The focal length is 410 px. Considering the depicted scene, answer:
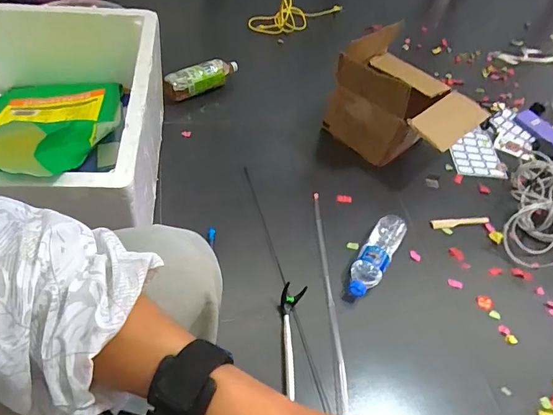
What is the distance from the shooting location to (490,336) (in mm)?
870

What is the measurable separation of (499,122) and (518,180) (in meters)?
0.242

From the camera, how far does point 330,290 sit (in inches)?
34.28

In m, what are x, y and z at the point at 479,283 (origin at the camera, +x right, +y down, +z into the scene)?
(0.423, 0.161, 0.942)

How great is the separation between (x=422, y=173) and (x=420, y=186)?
44 mm

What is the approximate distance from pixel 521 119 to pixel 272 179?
0.760 metres

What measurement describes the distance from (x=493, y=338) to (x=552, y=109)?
779mm

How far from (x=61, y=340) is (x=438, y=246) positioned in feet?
2.950

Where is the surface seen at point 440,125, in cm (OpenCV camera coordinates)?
(36.5, -18.6, 99.6)

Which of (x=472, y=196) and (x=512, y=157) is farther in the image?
(x=512, y=157)

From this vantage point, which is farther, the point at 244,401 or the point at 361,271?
the point at 361,271

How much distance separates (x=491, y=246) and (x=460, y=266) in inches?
3.77

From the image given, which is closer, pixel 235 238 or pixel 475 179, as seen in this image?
pixel 235 238

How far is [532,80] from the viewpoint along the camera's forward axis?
146.9cm

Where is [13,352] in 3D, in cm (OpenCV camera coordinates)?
(-15.4, 8.5, 22.0)

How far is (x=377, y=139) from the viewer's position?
42.04 inches

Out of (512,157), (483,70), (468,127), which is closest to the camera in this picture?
(468,127)

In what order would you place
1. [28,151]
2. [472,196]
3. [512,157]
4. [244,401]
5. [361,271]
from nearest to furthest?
[244,401] < [28,151] < [361,271] < [472,196] < [512,157]

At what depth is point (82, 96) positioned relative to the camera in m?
0.880

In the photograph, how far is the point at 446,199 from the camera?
3.557ft

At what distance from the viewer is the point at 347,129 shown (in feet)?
3.613

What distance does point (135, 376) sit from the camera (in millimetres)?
237

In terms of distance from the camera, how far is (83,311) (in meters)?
0.236
